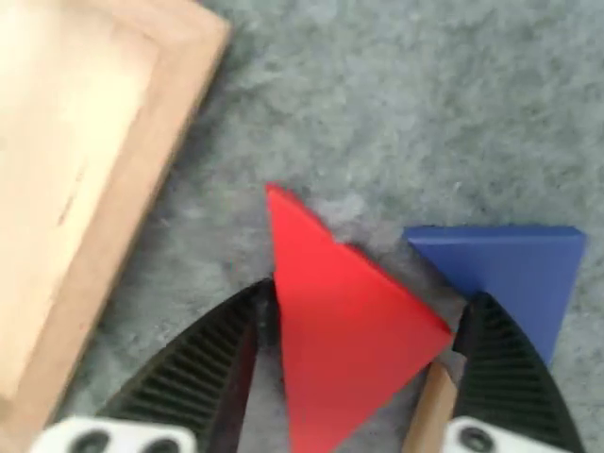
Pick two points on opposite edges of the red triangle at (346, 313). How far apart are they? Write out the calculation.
Actual size ≈ 3.9 cm
Edges: (281, 320), (426, 306)
Apparent size = √((426 − 281)² + (320 − 306)²) = 146 px
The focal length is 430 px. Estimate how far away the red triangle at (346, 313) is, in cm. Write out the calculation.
Distance from the camera = focal length × actual size ÷ apparent size = 430 × 3.9 ÷ 146 = 11.5 cm
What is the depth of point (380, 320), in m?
0.12
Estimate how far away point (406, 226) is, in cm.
12.6
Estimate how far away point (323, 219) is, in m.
0.12
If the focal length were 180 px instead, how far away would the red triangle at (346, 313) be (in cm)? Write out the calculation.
Distance from the camera = focal length × actual size ÷ apparent size = 180 × 3.9 ÷ 146 = 4.8 cm
